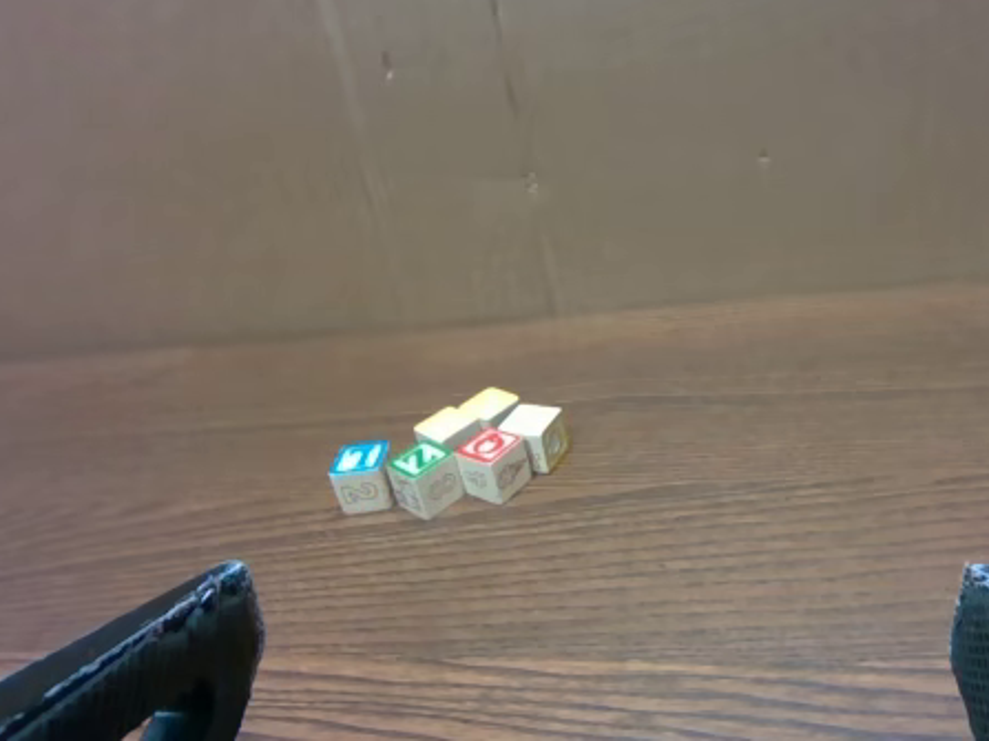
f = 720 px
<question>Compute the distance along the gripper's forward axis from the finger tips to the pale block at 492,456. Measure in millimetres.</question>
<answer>Roughly 273mm ahead of the tips.</answer>
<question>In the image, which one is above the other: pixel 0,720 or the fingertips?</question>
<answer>In the image, the fingertips are above pixel 0,720.</answer>
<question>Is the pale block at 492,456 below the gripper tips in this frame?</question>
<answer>No.</answer>
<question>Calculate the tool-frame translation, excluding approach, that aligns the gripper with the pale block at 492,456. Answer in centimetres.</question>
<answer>It's 6.5cm left and 15.9cm down in the gripper's frame.</answer>
